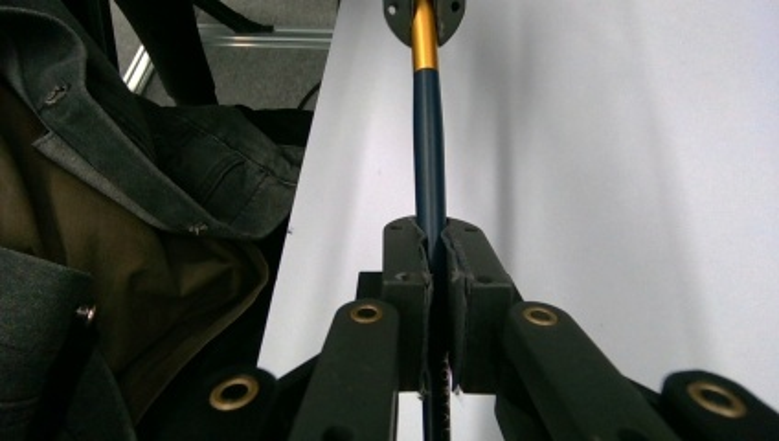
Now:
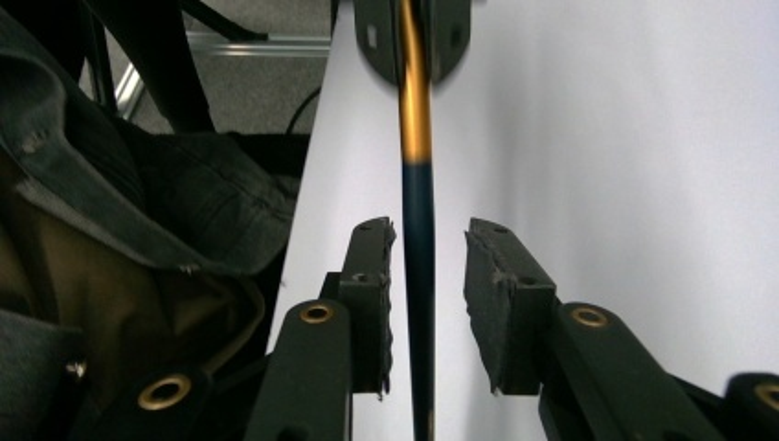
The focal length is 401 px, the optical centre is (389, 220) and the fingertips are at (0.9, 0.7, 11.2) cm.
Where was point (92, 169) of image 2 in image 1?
[111, 122]
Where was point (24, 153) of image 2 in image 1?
[45, 105]
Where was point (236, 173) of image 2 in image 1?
[242, 142]
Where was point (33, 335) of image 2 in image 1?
[45, 274]
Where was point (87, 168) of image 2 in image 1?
[106, 119]
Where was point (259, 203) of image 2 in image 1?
[265, 170]
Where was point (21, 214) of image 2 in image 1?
[35, 168]
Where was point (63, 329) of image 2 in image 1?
[73, 271]
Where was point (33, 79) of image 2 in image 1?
[55, 39]
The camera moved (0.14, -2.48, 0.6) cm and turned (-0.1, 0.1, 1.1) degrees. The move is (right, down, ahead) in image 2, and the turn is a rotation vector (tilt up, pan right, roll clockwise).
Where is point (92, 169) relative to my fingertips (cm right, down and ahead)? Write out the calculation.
Match in image 1: (111, 122)
Lens distortion: small
With the camera's turn undone = (111, 122) rotated by (0.1, -0.1, -1.1) degrees = (108, 127)
Shift in y = 127 - 169 = -42 px
Pixels from centre = 127 - 220 = -93 px
Depth = (focal length · move down - pixels from centre · move ahead) / shift = (401 · (-2.48) - (-93) · 0.6) / (-42) = (-994.48 - (-55.8)) / (-42) = -938.68 / (-42) = 22.3 cm
Right of the camera ≈ -16.7 cm
Down from the camera ≈ -2.9 cm
From the fingertips = (right, down, depth) - fingertips = (-16.7, -2.9, 22.3) - (0.9, 0.7, 11.2) = (-17.6, -3.6, 11.1) cm
Would closing now pinch that exact spot? no
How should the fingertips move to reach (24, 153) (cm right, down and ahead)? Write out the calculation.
Match in image 1: (45, 105)
Lens distortion: small
With the camera's turn undone = (45, 105) rotated by (0.1, -0.1, -1.1) degrees = (41, 111)
Shift in y = 111 - 153 = -42 px
Pixels from centre = 111 - 220 = -109 px
Depth = (focal length · move down - pixels from centre · move ahead) / shift = (401 · (-2.48) - (-109) · 0.6) / (-42) = (-994.48 - (-65.4)) / (-42) = -929.08 / (-42) = 22.1 cm
Right of the camera ≈ -20.3 cm
Down from the camera ≈ -3.7 cm
From the fingertips = (right, down, depth) - fingertips = (-20.3, -3.7, 22.1) - (0.9, 0.7, 11.2) = (-21.2, -4.4, 10.9) cm
Would closing now pinch that exact spot? no
